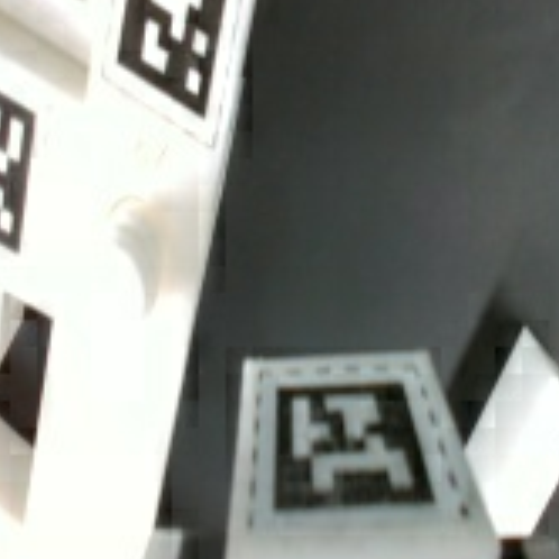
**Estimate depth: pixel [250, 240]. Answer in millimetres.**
Around 231 mm.

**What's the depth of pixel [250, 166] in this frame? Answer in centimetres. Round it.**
Around 22 cm.

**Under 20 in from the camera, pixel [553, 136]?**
Yes.

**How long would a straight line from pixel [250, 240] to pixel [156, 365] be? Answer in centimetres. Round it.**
Around 10 cm.

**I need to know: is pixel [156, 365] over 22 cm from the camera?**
No.

